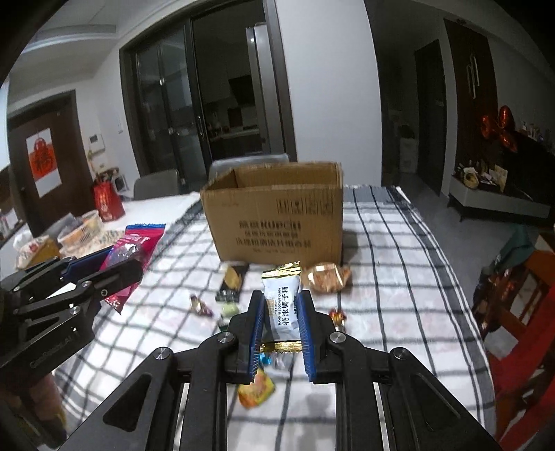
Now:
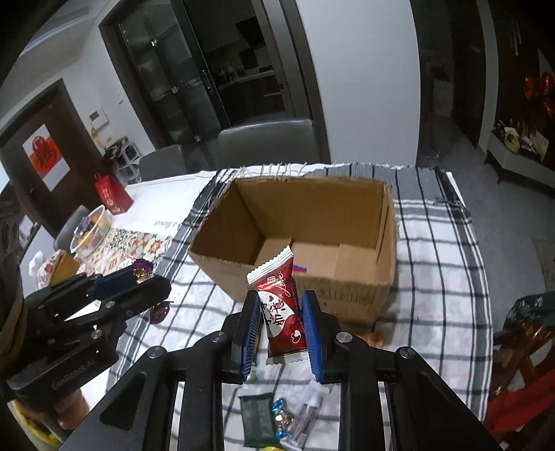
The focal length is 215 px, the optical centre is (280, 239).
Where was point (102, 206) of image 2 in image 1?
[96, 211]
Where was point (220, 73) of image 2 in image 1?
[208, 128]
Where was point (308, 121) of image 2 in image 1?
[286, 156]
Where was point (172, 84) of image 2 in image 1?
[169, 124]
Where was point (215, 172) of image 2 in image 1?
hidden
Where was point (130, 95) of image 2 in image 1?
[130, 127]
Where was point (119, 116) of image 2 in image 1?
[115, 146]
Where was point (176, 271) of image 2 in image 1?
[167, 250]
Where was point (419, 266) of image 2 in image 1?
[374, 234]
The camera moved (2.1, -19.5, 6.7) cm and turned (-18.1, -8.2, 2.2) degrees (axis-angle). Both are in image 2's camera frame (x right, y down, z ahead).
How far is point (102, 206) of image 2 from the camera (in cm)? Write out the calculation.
Same point in image 1: (96, 211)
Lens distortion: too large to triangulate
Estimated depth: about 71.5 cm
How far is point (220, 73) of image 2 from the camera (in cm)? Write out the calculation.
Same point in image 1: (208, 128)
Lens distortion: too large to triangulate
Estimated depth: about 280.1 cm
